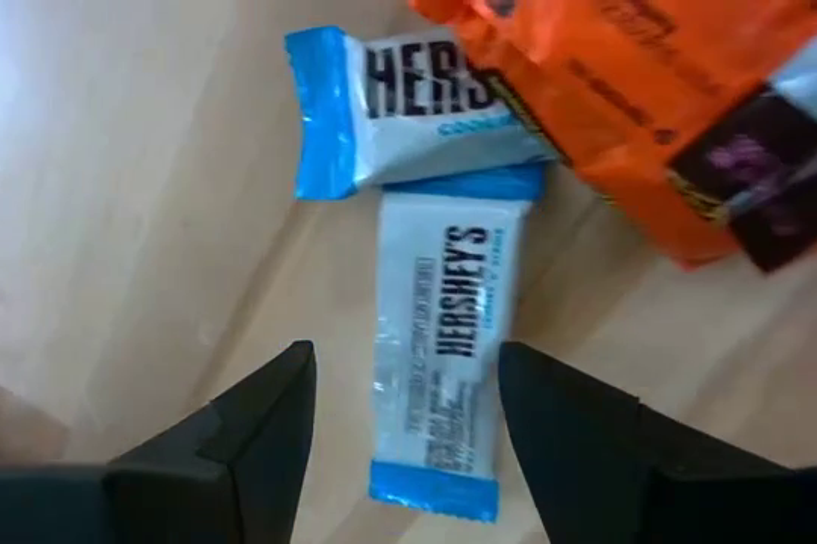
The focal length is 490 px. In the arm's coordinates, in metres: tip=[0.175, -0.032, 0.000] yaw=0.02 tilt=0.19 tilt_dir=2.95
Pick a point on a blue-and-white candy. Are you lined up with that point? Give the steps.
Blue-and-white candy: at (444, 355)
Where the gripper would land: (412, 349)
Offset right in the image ~ 0.007 m
Offset up in the image ~ 0.000 m
Image right, in the arm's axes = (cos(yaw), sin(yaw)) = (cos(0.02), sin(0.02)) = (1.000, 0.020)
Image up, in the arm's axes = (-sin(yaw), cos(yaw)) = (-0.020, 1.000)
Move = offset right * image right + offset up * image up = 0.007 * (1.000, 0.020) + 0.000 * (-0.020, 1.000) = (0.007, 0.000) m
Goal = tip + move = (0.175, -0.032) + (0.007, 0.000) = (0.182, -0.032) m
Length of the move = sqrt(0.007**2 + 0.000**2) = 0.007 m
Lined up (within 0.02 m)? 0.007 < 0.02, so yes
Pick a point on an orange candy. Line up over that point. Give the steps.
Orange candy: at (633, 91)
Where the gripper would land: (412, 349)
Offset right in the image ~ 0.032 m
Offset up in the image ~ 0.055 m
Image right, in the arm's axes = (cos(yaw), sin(yaw)) = (cos(0.02), sin(0.02)) = (1.000, 0.020)
Image up, in the arm's axes = (-sin(yaw), cos(yaw)) = (-0.020, 1.000)
Move = offset right * image right + offset up * image up = 0.032 * (1.000, 0.020) + 0.055 * (-0.020, 1.000) = (0.031, 0.056) m
Goal = tip + move = (0.175, -0.032) + (0.031, 0.056) = (0.206, 0.024) m
Length of the move = sqrt(0.031**2 + 0.056**2) = 0.064 m
Lined up before the move (within 0.02 m)? 0.064 >= 0.02, so no
